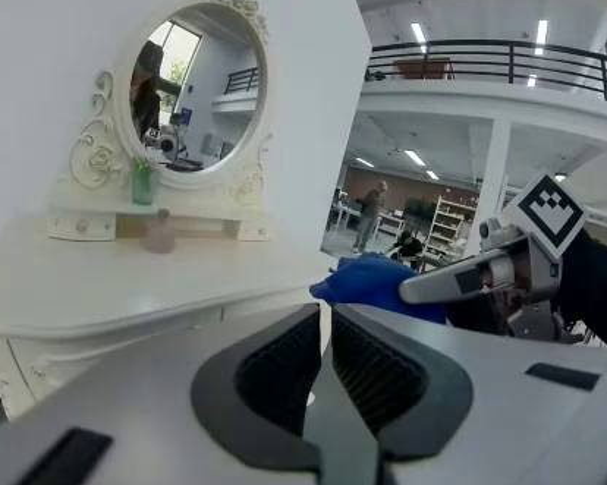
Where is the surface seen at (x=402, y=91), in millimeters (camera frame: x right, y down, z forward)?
(1375, -2108, 2435)

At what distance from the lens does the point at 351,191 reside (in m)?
5.538

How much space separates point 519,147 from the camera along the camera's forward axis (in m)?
2.118

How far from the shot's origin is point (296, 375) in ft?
0.315

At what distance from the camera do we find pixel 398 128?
11.577ft

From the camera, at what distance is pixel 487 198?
198.9cm

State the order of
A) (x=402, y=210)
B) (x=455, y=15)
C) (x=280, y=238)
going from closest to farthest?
(x=280, y=238) < (x=455, y=15) < (x=402, y=210)

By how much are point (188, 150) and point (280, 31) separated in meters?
0.583

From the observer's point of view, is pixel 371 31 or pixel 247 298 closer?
pixel 247 298

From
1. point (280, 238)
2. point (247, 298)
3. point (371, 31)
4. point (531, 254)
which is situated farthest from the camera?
point (371, 31)

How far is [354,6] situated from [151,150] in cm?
132.2

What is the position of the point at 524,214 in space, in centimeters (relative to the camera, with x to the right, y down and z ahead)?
(18.3, -1.4, 13.2)

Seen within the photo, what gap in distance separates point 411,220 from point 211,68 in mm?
5886

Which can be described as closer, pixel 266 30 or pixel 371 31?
pixel 266 30

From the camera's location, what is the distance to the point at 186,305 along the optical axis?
41.1 centimetres

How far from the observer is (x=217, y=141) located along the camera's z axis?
2.386 ft

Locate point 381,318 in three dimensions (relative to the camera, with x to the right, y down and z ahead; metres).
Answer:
(0.033, 0.035, 0.094)

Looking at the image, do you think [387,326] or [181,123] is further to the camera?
[181,123]

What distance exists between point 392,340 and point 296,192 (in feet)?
3.419

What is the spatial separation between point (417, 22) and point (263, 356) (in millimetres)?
5845

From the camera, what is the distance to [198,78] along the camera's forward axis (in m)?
0.576

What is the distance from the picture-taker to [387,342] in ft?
0.248

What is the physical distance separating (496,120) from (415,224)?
392.4 centimetres
